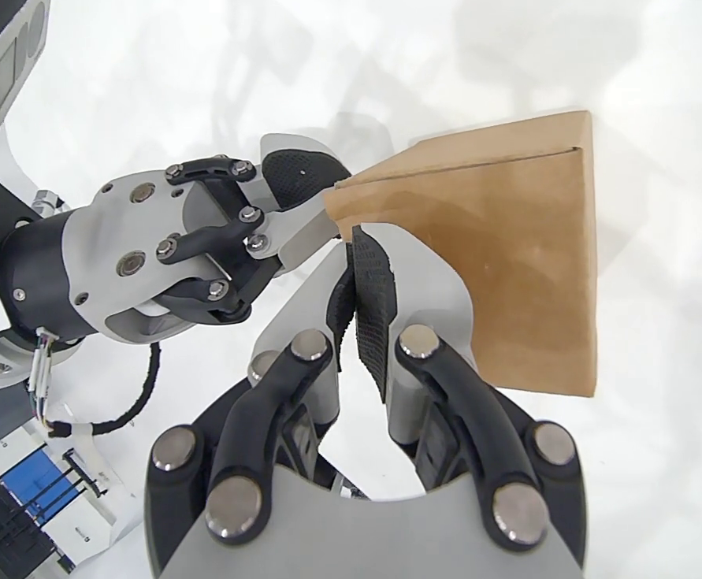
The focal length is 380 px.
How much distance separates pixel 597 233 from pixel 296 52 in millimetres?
187

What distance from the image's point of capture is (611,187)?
0.500 ft

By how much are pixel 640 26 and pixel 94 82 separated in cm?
38.1

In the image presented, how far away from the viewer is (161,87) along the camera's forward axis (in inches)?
10.75

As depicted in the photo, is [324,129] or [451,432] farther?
[324,129]

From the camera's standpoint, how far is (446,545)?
57mm

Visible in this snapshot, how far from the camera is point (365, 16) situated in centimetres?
17.4

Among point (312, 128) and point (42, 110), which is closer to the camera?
point (312, 128)

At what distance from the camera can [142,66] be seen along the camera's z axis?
0.894 ft

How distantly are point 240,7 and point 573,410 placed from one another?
0.311 meters

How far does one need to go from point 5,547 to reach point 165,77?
17.029ft

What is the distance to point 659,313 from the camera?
0.549ft

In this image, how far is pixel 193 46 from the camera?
0.783 ft

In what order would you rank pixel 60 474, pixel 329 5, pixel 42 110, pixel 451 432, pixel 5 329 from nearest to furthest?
pixel 451 432, pixel 5 329, pixel 329 5, pixel 42 110, pixel 60 474

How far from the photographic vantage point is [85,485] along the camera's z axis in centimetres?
383.5

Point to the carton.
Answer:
[528, 243]

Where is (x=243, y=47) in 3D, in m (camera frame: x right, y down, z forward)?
(-0.066, -0.145, 0.220)

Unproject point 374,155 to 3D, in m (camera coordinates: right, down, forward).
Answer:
(0.012, -0.076, 0.211)
